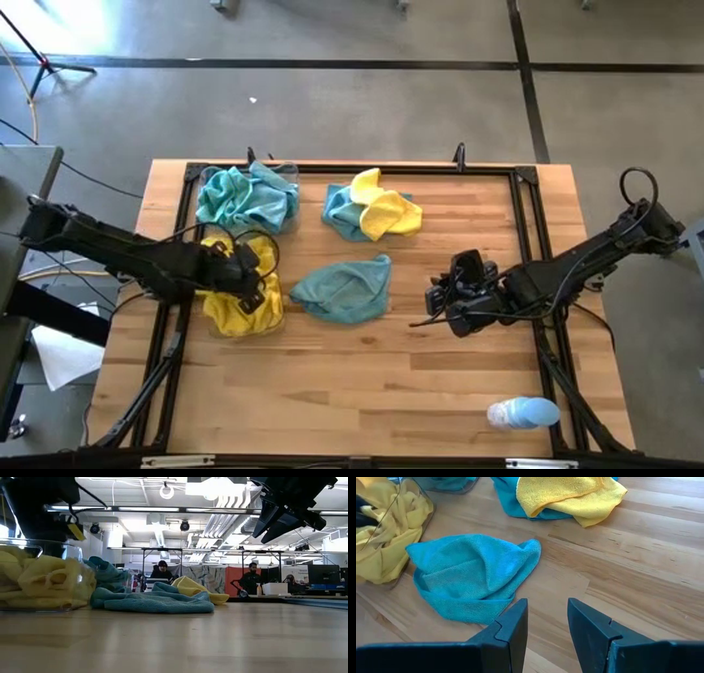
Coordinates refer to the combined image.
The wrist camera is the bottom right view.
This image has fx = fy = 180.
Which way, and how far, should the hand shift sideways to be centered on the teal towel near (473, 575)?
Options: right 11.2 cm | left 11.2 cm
left 11.2 cm
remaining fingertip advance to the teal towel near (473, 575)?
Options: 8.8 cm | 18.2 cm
18.2 cm
